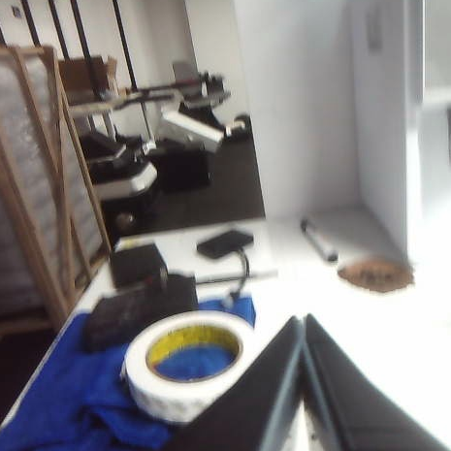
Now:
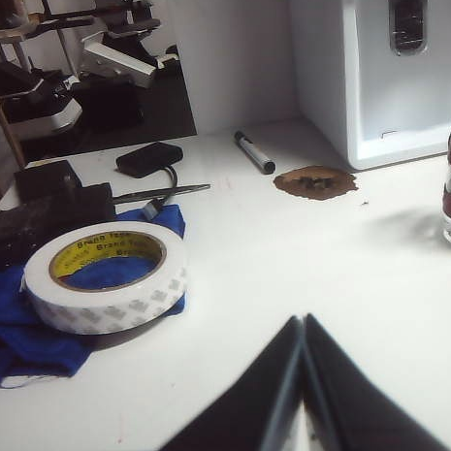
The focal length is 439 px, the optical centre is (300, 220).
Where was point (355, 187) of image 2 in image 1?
[413, 281]
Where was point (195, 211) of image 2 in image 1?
[264, 298]
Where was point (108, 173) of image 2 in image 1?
[187, 254]
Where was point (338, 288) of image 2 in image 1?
[398, 393]
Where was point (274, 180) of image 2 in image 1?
[338, 272]
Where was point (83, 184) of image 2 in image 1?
[168, 269]
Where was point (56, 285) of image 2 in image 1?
[151, 373]
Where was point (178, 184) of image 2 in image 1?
[250, 271]
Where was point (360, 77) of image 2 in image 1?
[420, 184]
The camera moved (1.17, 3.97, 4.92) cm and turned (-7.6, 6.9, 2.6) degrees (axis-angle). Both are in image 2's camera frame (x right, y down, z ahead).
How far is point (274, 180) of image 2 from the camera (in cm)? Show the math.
Same point in image 1: (338, 272)
Lens distortion: small
With the camera's turn undone = (338, 272) rotated by (7.6, -6.9, -2.6) degrees = (286, 213)
Shift in y = 213 - 180 = 33 px
Pixels from centre = 213 - 220 = -7 px
Depth = (focal length · move down - pixels from centre · move ahead) / shift = (439 · 3.97 - (-7) · 4.92) / 33 = (1742.83 - (-34.44)) / 33 = 1777.27 / 33 = 53.9 cm
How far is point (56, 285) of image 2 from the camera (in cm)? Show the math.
Same point in image 1: (151, 373)
Lens distortion: small
With the camera's turn undone = (151, 373) rotated by (7.6, -6.9, -2.6) degrees = (102, 324)
Shift in x = 102 - 56 = 46 px
Pixels from centre = 102 - 300 = -198 px
Depth = (focal length · move right - pixels from centre · move ahead) / shift = (439 · 1.17 - (-198) · 4.92) / 46 = (513.63 - (-974.16)) / 46 = 1487.79 / 46 = 32.3 cm
